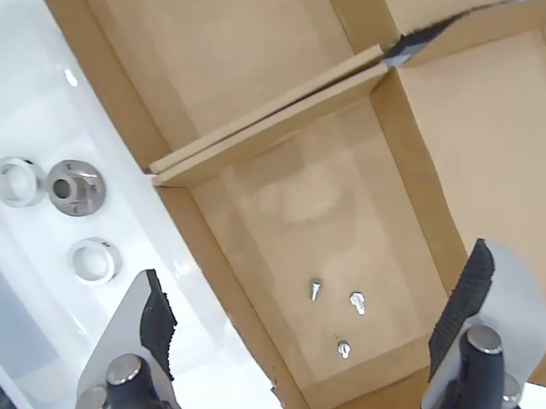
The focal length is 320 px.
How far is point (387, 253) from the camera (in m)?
0.335
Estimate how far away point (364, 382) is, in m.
0.368
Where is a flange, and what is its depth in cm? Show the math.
Position in the image: (75, 185)
Endpoints: (75, 160), (75, 217)
Span in pixels = 217 - 160 = 57 px
Real span: about 5.5 cm
Depth = focal length * real span / span in pixels = 320 * 5.5 / 57 = 30.9 cm
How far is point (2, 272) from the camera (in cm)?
32.7
